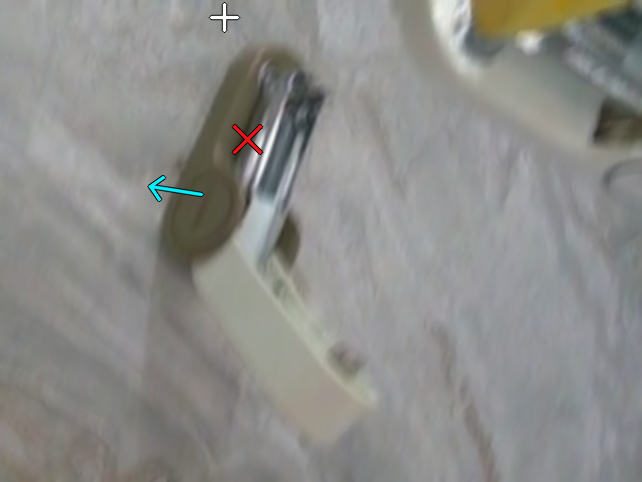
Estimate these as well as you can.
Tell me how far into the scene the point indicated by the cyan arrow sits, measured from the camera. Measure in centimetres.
21.2 cm

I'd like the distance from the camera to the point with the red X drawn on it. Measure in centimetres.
21.8 cm

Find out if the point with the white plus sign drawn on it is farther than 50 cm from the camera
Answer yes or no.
No

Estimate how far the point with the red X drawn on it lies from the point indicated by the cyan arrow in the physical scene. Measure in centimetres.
2.8 cm

